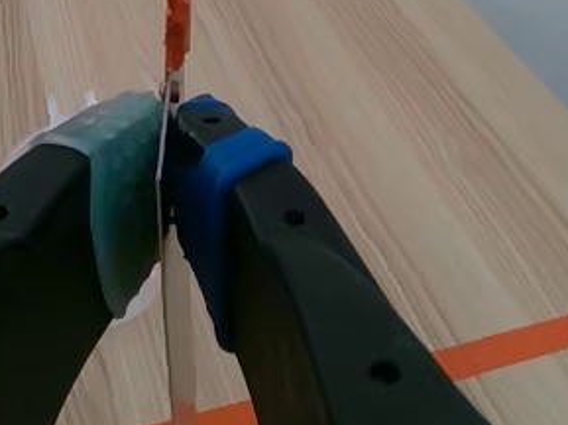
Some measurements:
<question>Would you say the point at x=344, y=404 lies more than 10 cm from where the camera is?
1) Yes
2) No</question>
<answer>2)</answer>
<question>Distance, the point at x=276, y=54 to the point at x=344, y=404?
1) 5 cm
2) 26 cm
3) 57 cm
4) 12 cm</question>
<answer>3)</answer>
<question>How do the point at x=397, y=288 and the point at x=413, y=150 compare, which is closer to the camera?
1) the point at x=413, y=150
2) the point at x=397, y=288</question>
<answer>2)</answer>
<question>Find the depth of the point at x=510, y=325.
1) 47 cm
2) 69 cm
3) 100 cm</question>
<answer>1)</answer>
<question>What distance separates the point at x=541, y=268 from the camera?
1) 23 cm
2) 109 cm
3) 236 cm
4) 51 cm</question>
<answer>4)</answer>
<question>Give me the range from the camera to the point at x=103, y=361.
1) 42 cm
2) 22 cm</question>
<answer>1)</answer>
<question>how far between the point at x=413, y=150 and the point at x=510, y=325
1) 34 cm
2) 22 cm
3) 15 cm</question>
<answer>3)</answer>
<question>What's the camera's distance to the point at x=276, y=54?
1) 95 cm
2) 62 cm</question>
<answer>2)</answer>
